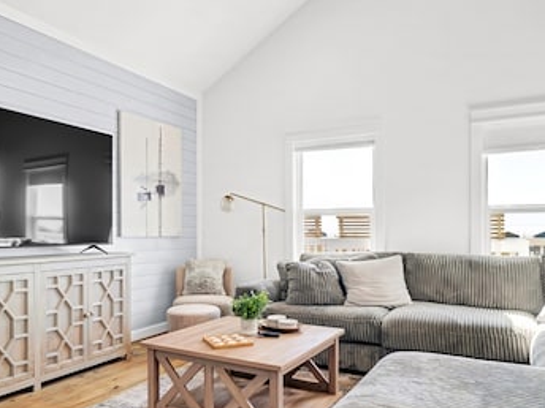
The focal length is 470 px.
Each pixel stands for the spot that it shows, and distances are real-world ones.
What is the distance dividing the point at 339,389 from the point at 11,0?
136 inches

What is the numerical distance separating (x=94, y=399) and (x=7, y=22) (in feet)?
8.66

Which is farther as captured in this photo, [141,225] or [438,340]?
[141,225]

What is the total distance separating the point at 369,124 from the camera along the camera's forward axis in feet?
14.6

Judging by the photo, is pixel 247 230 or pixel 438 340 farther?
pixel 247 230

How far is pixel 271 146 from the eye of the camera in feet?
16.0

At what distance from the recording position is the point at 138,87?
14.6 feet

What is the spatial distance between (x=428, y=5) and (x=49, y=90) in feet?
10.7

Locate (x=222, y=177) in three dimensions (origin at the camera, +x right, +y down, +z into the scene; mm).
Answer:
(-550, -276, 5117)

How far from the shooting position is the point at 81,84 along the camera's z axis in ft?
12.6

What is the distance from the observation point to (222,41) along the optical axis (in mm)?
4709

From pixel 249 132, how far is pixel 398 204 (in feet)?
5.63

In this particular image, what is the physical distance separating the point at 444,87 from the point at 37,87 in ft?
10.9

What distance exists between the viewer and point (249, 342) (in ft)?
8.09

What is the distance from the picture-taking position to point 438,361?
2072mm

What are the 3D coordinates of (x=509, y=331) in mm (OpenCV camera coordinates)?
(1459, 794, 2955)

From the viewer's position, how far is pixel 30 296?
115 inches

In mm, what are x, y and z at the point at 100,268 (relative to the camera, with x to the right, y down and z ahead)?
(-1308, 489, 3484)

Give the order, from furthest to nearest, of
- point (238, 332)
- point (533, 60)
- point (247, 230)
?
point (247, 230), point (533, 60), point (238, 332)

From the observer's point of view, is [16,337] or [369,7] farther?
[369,7]

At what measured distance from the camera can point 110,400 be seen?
2.78 m

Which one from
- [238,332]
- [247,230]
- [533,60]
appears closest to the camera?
[238,332]

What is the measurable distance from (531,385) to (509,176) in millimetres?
2705
